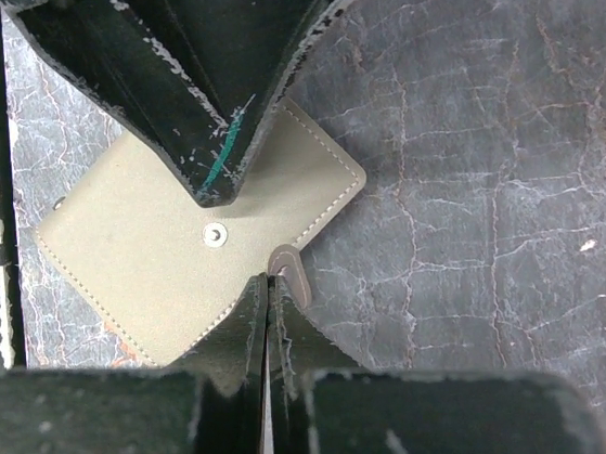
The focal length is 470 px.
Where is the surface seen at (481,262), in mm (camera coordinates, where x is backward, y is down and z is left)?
(-179, 13, -66)

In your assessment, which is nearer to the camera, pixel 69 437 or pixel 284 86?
pixel 69 437

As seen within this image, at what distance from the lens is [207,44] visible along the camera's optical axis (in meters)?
0.104

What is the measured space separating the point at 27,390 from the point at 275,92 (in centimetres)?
8.9

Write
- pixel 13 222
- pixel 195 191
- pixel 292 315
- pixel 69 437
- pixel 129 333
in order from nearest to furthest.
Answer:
pixel 69 437 → pixel 292 315 → pixel 195 191 → pixel 129 333 → pixel 13 222

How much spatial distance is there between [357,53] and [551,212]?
0.300 feet

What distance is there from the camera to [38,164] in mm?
185

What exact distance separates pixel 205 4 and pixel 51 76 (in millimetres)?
118

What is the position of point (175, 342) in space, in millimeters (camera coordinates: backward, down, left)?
(-166, 42, 46)

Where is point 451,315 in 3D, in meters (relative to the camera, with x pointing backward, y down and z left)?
(-0.181, 0.034, -0.056)

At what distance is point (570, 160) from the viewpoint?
17.4cm

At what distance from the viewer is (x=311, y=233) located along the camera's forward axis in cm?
16.4

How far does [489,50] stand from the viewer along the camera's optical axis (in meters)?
0.172

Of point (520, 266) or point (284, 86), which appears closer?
point (284, 86)

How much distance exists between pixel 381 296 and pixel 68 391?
0.158 m

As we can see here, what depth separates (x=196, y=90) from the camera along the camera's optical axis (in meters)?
0.111

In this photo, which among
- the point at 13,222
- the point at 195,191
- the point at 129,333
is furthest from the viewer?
the point at 13,222

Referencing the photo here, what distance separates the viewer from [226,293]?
0.540 feet

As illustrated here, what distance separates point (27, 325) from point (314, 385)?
200 mm

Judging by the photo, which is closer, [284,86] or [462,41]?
[284,86]

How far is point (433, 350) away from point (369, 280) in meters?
0.037

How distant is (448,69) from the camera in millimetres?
173

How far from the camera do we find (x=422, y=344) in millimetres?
182
